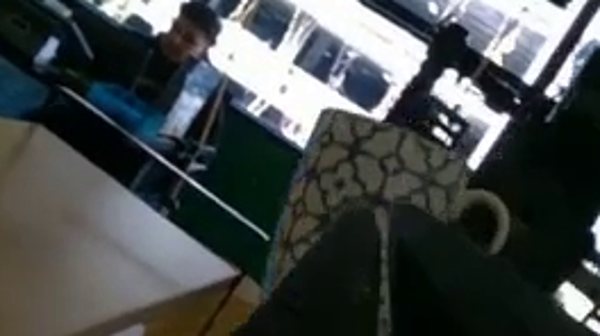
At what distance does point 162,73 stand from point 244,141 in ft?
3.507

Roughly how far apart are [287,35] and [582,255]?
9.693ft

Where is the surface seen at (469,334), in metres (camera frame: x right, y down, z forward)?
(0.016, 0.015, 0.069)

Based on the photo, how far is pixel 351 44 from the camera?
3.236 meters

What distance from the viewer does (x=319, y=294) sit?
0.249ft

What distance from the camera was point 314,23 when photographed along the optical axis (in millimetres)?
3253

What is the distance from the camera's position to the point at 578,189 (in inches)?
16.77

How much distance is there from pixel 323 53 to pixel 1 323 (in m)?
3.041

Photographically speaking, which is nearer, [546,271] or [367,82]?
[546,271]

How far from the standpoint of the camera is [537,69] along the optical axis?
3.088m

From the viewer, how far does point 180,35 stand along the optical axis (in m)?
2.261

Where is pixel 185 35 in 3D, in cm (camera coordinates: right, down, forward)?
(-35.5, -41.5, 226.3)

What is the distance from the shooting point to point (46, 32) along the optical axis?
2071mm

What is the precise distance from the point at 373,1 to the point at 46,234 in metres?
2.969

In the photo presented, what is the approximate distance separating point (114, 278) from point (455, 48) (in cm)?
108.8

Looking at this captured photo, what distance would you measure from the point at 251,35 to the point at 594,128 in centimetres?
295.4

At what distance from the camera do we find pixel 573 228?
1.337 feet

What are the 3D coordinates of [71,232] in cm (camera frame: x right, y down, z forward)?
(-12.3, 3.4, 40.3)

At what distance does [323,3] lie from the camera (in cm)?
323.9
